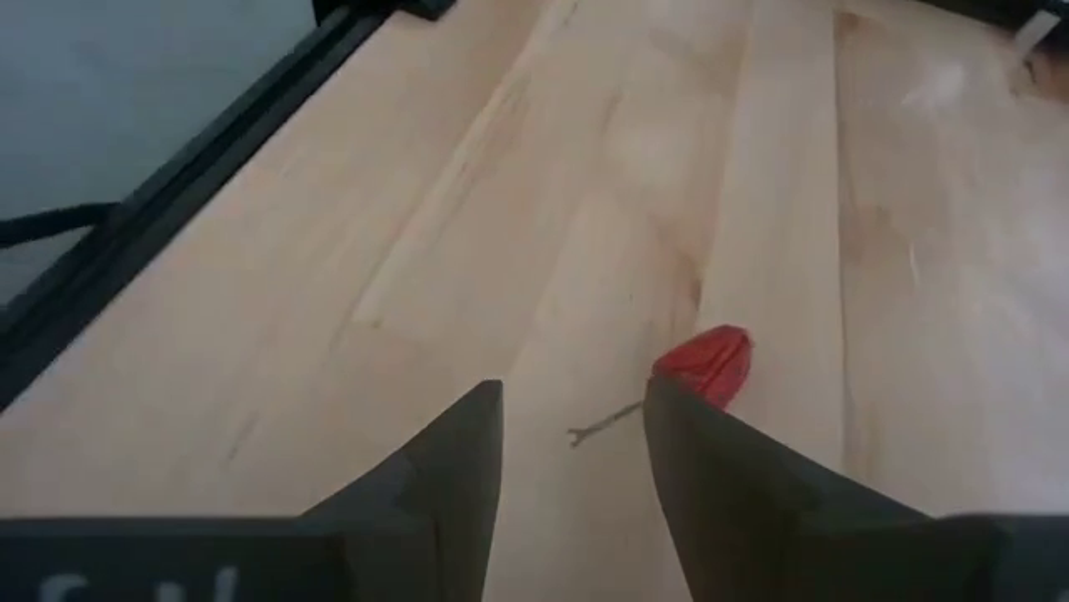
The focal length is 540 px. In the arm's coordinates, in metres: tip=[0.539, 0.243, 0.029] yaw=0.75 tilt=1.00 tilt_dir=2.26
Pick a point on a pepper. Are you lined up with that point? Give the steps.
Pepper: pixel (705, 360)
Spot straight below the gripper: (558, 453)
Gap right in the picture ≈ 0.039 m
Gap up in the picture ≈ 0.024 m
Picture right, in the arm's axes = (cos(yaw), sin(yaw)) = (cos(0.75), sin(0.75)) = (0.732, 0.682)
Picture up, in the arm's axes = (-sin(yaw), cos(yaw)) = (-0.682, 0.732)
Move = gap right × picture right + gap up × picture up = 0.039 × (0.732, 0.682) + 0.024 × (-0.682, 0.732) = (0.012, 0.044) m
Target = tip + move = (0.539, 0.243) + (0.012, 0.044) = (0.551, 0.287) m
Length of the move = √(0.012² + 0.044²) = 0.046 m
Lined up (within 0.02 m)? 0.046 ≥ 0.02, so no
